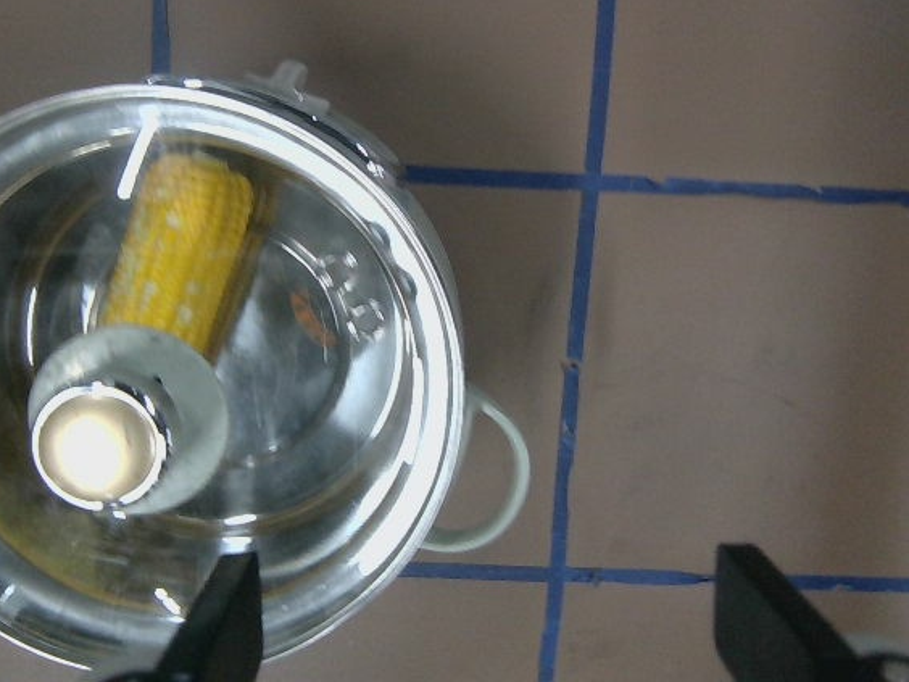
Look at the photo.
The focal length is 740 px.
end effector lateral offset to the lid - 6.4 cm left.
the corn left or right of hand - Left.
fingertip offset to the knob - 11.7 cm left; 0.5 cm up; 7.4 cm forward.
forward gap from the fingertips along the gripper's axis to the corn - 17.0 cm.
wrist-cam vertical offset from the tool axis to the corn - 6.1 cm up.
